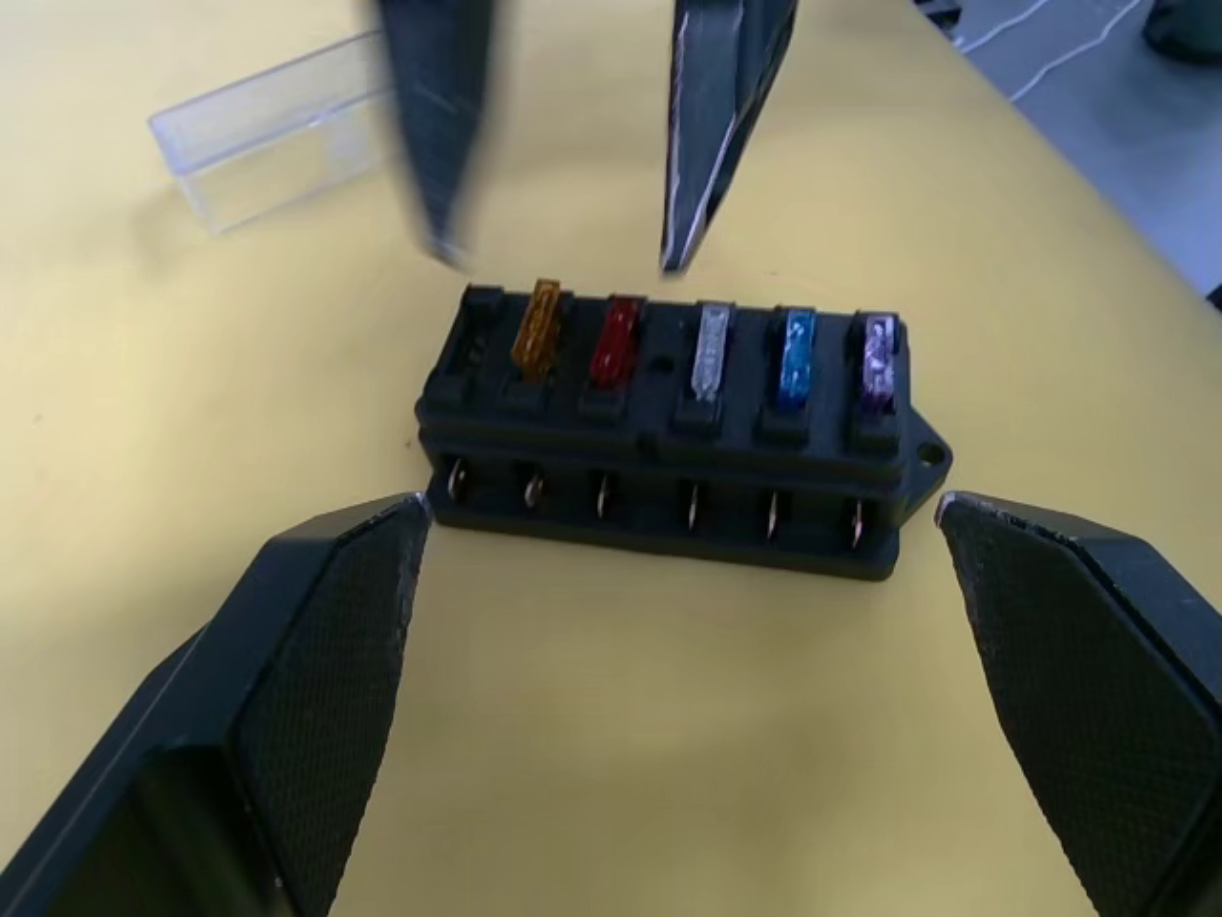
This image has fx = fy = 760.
- Would a 30 mm slot accommodate the fuse box widthwise? Yes or no?
- no
